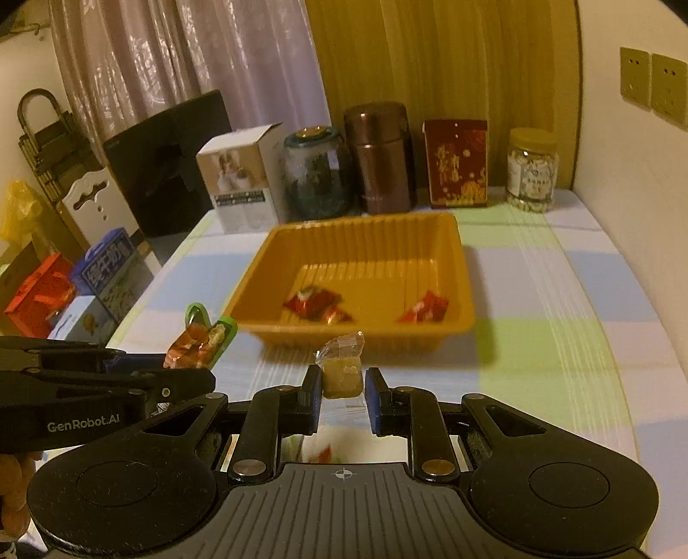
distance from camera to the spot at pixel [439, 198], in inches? About 21.0 inches.
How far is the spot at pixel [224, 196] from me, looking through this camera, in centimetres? About 55.8 centimetres.
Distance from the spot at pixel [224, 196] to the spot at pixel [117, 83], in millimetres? About 1567 millimetres.
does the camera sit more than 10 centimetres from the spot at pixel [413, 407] No.
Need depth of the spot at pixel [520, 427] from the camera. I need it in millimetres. About 69 millimetres.
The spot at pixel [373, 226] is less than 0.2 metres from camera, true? No.
